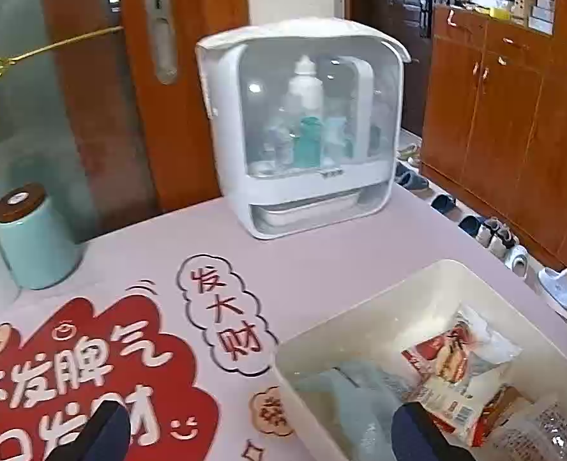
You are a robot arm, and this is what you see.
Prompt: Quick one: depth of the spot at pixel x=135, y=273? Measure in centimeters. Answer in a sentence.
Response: In this image, the depth of the spot at pixel x=135, y=273 is roughly 53.3 cm.

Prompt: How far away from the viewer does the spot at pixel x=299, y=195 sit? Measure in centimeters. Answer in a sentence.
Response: The range from the camera to the spot at pixel x=299, y=195 is 53.5 cm.

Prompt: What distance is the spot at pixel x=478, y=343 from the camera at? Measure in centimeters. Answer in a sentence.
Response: The range from the camera to the spot at pixel x=478, y=343 is 35.1 cm.

